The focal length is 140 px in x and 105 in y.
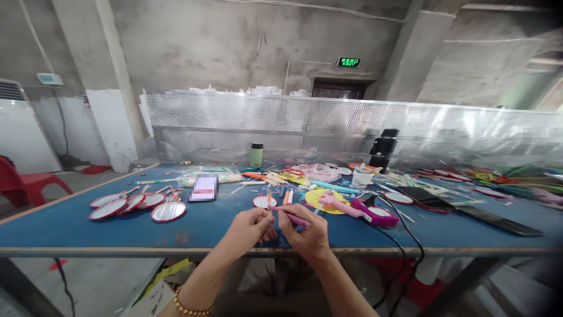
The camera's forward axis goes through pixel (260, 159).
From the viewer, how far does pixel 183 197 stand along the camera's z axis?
1.421ft

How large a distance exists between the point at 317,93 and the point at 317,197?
2.65m

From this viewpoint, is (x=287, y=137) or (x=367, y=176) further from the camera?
(x=287, y=137)

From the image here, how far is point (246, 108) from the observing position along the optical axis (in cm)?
76.7

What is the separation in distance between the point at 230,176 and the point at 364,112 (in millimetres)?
902

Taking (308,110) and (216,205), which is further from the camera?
(308,110)

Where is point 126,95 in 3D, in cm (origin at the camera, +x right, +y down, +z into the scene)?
(-194.5, -122.5, 198.8)

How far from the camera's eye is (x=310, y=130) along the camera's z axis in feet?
2.85

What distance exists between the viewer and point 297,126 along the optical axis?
0.85 meters

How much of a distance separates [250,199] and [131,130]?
3014 mm

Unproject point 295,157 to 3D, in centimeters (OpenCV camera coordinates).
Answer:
(26.4, -2.2, 102.5)

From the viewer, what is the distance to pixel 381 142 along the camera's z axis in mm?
758

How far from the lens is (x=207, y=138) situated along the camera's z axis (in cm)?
79.8

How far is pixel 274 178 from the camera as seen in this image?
1.998 ft

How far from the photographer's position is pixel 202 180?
1.651 feet

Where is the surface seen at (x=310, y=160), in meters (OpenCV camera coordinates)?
(0.376, 0.007, 1.027)

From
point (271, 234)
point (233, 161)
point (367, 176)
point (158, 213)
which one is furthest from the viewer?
point (233, 161)

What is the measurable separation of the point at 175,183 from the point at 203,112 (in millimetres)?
493

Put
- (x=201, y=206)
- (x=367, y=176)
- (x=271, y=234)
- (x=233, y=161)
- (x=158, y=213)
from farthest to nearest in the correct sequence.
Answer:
(x=233, y=161) > (x=367, y=176) > (x=201, y=206) > (x=158, y=213) > (x=271, y=234)

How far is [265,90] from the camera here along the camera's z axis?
85.24 inches

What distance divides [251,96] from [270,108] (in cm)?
13.2

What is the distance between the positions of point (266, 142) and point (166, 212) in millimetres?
698

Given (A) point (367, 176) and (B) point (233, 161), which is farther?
(B) point (233, 161)
